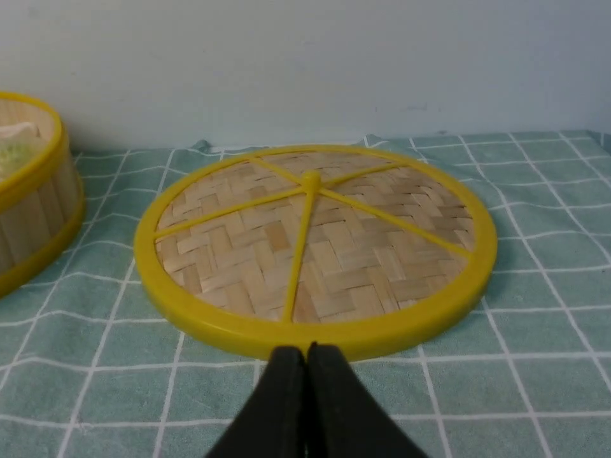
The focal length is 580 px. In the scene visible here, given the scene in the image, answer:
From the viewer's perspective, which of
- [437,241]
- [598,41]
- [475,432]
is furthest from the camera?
[598,41]

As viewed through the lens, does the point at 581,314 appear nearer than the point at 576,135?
Yes

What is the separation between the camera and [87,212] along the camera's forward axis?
0.47m

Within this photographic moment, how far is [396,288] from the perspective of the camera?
1.141 feet

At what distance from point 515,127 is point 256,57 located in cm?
25.9

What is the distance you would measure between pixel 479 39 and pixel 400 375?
13.23 inches

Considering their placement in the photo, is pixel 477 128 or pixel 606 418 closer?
pixel 606 418

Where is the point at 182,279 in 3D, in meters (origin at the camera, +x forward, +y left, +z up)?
(0.358, 0.077, -0.032)

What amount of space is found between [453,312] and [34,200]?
28.3 cm

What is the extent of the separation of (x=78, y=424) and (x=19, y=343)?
0.08 m

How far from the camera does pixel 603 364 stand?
1.041ft

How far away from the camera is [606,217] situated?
1.457ft

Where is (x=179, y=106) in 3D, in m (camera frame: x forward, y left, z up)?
(0.545, 0.120, 0.117)

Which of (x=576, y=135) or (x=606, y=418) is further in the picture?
(x=576, y=135)

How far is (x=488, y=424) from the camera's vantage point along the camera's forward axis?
0.29 m

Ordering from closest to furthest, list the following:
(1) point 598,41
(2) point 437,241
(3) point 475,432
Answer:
(3) point 475,432 → (2) point 437,241 → (1) point 598,41

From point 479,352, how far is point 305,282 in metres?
0.10

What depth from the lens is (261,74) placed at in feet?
1.74

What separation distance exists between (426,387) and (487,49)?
34.1 cm

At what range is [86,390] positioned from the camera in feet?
1.00

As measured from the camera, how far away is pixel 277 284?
0.35m

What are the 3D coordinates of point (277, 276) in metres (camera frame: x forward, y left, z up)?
(0.355, 0.017, -0.029)

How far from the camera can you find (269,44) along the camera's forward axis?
1.680 feet
